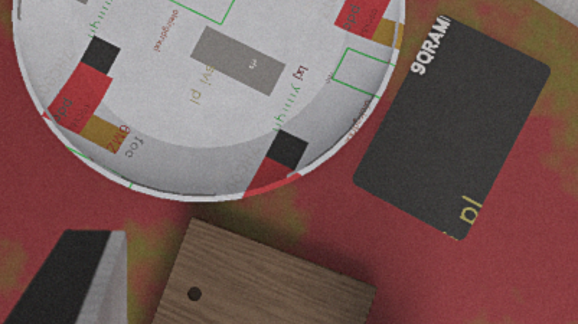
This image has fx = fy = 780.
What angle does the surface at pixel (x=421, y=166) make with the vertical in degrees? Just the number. 90
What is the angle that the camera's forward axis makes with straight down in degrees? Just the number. 4
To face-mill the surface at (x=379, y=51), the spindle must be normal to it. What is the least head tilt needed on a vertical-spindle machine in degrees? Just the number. 26
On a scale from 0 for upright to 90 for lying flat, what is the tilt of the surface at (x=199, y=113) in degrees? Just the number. 90
